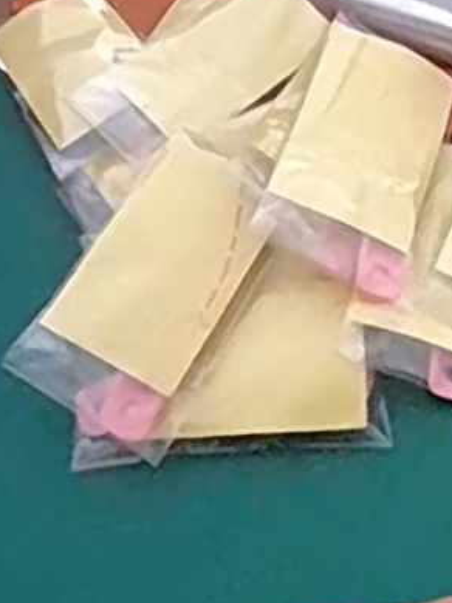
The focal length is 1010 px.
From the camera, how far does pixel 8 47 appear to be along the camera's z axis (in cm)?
49.5

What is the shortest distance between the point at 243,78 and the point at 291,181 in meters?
0.080

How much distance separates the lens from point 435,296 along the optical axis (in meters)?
0.396

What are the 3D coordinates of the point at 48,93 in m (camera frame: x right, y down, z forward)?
(-0.082, -0.097, 0.475)

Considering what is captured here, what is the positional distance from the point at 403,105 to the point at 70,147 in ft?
0.494

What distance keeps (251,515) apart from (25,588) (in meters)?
0.087

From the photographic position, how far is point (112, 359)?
15.62 inches

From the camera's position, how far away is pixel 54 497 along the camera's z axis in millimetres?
409

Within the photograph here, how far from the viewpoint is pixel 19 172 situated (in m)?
0.458

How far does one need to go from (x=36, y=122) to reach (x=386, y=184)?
16.9 cm

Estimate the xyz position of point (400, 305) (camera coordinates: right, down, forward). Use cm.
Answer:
(6.8, 0.2, 39.4)

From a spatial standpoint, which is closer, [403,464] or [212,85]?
[403,464]

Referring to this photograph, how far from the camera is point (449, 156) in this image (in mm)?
415

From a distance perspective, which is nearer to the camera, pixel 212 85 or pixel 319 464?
pixel 319 464

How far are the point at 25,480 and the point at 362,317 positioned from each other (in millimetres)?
142

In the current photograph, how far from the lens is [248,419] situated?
0.395 metres

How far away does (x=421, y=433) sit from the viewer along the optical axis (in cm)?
39.4

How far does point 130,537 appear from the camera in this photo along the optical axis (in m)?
0.402

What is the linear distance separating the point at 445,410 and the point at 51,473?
6.00 inches

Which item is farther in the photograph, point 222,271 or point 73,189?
point 73,189

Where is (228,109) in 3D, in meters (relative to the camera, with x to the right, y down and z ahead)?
(0.001, -0.084, 0.441)
